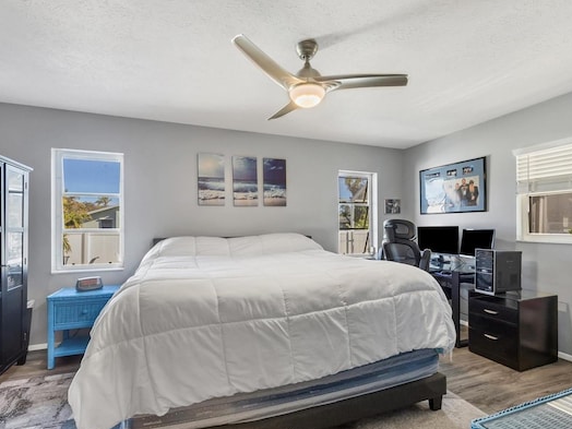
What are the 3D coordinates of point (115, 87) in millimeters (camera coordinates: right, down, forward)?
(-1502, -1111, 2665)

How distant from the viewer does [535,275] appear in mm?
3167

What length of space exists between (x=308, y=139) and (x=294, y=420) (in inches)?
137

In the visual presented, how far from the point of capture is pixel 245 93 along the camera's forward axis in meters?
2.82

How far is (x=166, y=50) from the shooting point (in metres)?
2.12

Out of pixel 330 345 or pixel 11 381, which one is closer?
pixel 330 345

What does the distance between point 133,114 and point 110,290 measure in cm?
187

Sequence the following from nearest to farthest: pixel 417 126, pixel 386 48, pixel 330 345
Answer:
pixel 330 345
pixel 386 48
pixel 417 126

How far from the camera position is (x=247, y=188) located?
13.0 ft

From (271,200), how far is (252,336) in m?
2.68

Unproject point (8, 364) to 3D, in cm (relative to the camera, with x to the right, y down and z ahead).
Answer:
(-229, 123, 249)

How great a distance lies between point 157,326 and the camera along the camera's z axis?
1418 millimetres

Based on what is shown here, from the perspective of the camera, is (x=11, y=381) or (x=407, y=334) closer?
(x=407, y=334)

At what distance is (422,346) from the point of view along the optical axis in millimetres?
1927

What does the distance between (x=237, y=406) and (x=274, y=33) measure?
2166 mm

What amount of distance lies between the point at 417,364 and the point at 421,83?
224 centimetres

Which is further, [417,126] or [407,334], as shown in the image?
[417,126]

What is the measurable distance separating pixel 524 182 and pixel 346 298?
2755mm

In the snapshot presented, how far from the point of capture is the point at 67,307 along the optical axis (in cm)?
268

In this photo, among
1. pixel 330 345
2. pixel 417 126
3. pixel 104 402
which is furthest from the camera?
pixel 417 126

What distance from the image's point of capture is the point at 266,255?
333cm

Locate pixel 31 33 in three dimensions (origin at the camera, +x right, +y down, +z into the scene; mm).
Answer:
(-1604, -1139, 1897)

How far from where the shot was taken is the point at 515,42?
2.09 metres
